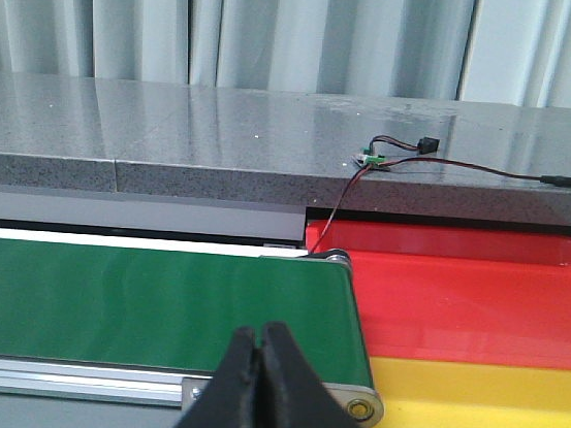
How far forward until the jaws are level with the yellow tray at 485,414? Answer in m. Reply in plain English.
Counting only the direction the gripper points, the yellow tray at 485,414 is ahead of the jaw tips by 0.203 metres.
Is the yellow tray at 485,414 left or right of the gripper, and by how much? Answer in m. Reply in plain English.
To line the gripper up with the yellow tray at 485,414, it needs to move 0.163 metres to the right.
